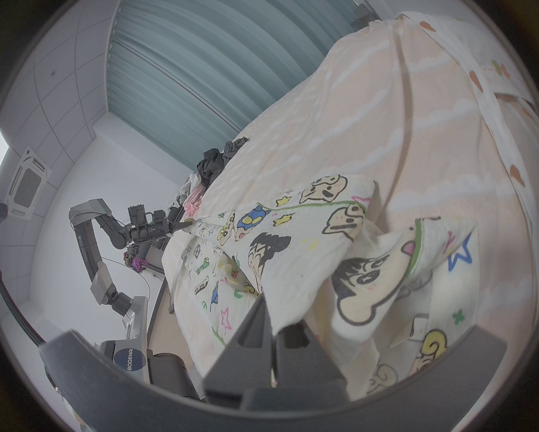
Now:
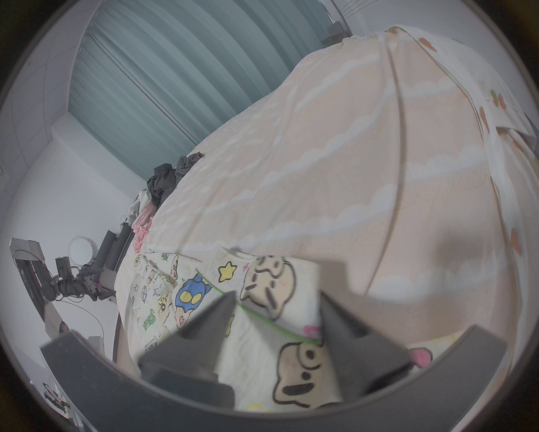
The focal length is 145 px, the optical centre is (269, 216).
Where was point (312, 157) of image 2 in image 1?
[346, 122]
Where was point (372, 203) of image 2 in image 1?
[387, 144]
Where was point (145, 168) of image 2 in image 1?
[190, 158]
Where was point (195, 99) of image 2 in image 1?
[234, 90]
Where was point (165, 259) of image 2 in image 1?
[221, 217]
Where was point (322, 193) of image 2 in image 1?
[353, 144]
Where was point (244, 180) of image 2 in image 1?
[292, 149]
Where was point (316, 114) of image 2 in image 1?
[347, 91]
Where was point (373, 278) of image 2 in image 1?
[390, 190]
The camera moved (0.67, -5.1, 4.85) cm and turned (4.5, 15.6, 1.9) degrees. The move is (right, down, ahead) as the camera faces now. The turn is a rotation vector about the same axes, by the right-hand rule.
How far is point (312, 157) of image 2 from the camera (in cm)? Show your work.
In image 1: (346, 122)
Lens distortion: too large to triangulate
Depth by eye: about 13.4 cm
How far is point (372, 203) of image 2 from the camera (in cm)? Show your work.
In image 1: (387, 144)
Lens distortion: too large to triangulate
Depth by eye: about 8.4 cm
